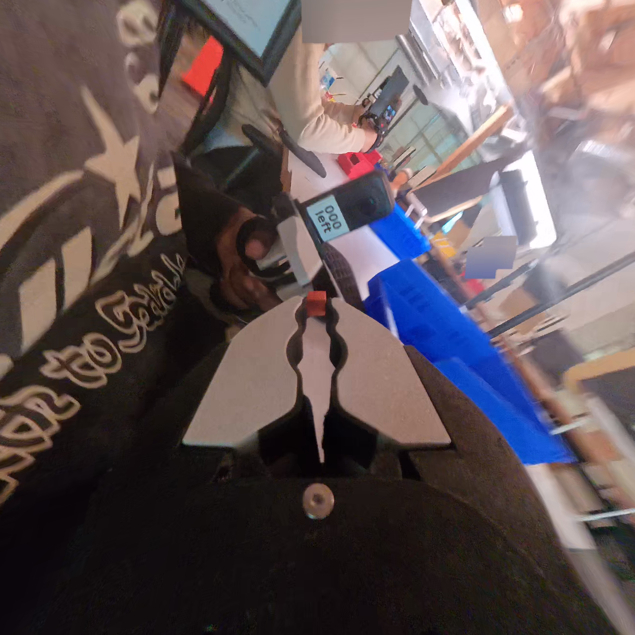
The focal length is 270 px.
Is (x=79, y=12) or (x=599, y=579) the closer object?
(x=79, y=12)

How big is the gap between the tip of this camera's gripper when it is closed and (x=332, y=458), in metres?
0.122

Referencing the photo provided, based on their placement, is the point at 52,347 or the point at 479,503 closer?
the point at 479,503

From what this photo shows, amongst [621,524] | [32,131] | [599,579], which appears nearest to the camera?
[32,131]

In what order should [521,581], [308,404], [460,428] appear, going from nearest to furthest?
[521,581] < [460,428] < [308,404]

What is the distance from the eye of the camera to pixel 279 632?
3.6 cm

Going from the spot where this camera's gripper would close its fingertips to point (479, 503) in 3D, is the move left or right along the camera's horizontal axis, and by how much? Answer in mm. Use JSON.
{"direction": "right", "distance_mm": 32}

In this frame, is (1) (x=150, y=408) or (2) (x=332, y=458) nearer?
(1) (x=150, y=408)

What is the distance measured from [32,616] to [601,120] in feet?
19.044

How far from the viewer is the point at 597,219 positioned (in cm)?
436.9

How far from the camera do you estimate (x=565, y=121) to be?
13.222 ft

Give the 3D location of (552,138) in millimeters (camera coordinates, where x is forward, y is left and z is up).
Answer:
(4225, -3721, 2840)

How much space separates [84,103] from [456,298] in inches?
105.74

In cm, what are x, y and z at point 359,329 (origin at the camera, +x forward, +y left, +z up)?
(10.3, -1.6, -0.5)

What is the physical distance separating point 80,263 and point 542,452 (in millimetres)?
491

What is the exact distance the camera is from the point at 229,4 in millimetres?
340

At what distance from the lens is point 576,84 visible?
330.3cm

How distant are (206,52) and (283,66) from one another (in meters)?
2.271

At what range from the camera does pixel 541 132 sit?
4238 mm

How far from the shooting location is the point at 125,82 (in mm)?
144

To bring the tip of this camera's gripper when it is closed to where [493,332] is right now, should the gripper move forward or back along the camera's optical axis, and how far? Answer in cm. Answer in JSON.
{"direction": "forward", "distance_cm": 149.1}

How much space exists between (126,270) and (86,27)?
12.3 cm

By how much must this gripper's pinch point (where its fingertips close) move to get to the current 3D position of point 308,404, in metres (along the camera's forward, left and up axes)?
(0.085, 0.007, -0.083)

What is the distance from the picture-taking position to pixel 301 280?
0.464 feet

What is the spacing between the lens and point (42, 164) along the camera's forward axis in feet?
0.326

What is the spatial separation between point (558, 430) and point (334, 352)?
2.356 feet

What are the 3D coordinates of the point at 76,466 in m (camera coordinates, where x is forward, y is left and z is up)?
(0.119, 0.107, -0.066)
